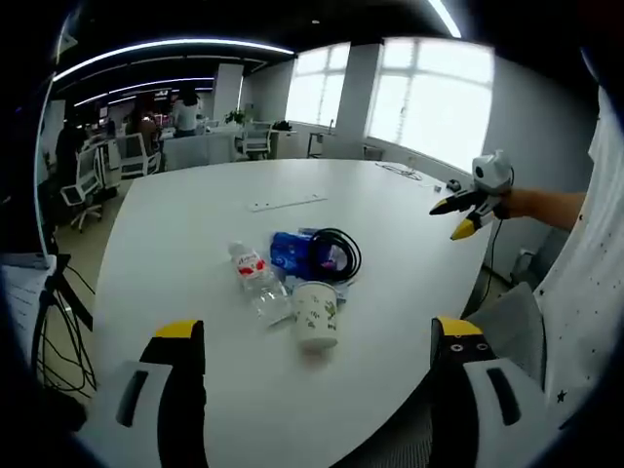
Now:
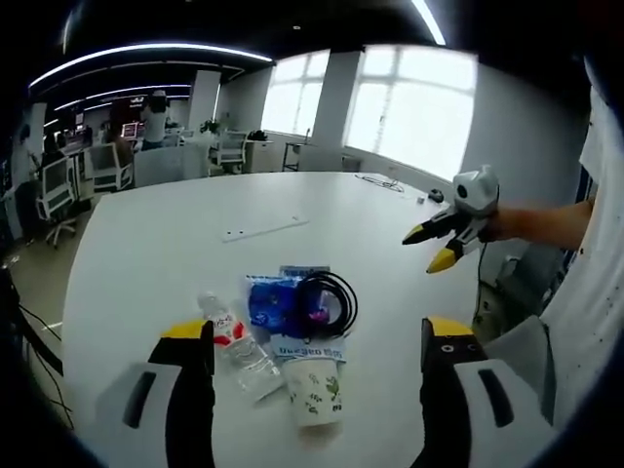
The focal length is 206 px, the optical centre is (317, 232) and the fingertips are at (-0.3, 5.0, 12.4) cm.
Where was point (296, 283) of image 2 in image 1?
[311, 237]
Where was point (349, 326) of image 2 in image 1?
[353, 275]
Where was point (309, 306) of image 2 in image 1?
[320, 257]
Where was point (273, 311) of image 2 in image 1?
[290, 257]
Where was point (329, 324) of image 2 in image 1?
[335, 270]
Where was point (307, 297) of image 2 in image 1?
[319, 250]
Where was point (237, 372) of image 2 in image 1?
[256, 299]
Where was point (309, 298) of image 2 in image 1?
[321, 250]
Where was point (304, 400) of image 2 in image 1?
[305, 316]
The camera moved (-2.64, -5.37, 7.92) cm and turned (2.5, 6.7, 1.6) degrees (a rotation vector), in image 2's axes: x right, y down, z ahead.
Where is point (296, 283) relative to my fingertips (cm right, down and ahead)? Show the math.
Match in image 1: (311, 237)
Lens distortion: small
Without the rotation = (311, 237) rotated by (-2.5, -6.7, -1.6) degrees = (287, 247)
Shift in y = 247 − 283 = -36 px
Pixels from centre = 247 − 232 = 15 px
Depth = (focal length × move down − pixels from centre × move ahead) / shift = (206 × (-5.37) − 15 × 7.92) / (-36) = (-1106.22 − 118.8) / (-36) = -1225.02 / (-36) = 34.0 cm
Right of the camera ≈ -3.6 cm
Down from the camera ≈ 8.6 cm
Offset = (right, down, depth) − fingertips = (-3.6, 8.6, 34.0) − (-0.3, 5.0, 12.4) = (-3.3, 3.6, 21.6) cm
Would the fingertips close on that exact spot? no
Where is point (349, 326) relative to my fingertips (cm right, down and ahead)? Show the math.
Match in image 1: (353, 275)
Lens distortion: too large to triangulate
Depth by eye ≈ 30.6 cm
Right of the camera ≈ 5.1 cm
Down from the camera ≈ 15.2 cm
Offset = (right, down, depth) − fingertips = (5.1, 15.2, 30.6) − (-0.3, 5.0, 12.4) = (5.4, 10.2, 18.2) cm
Would the fingertips close on that exact spot? no
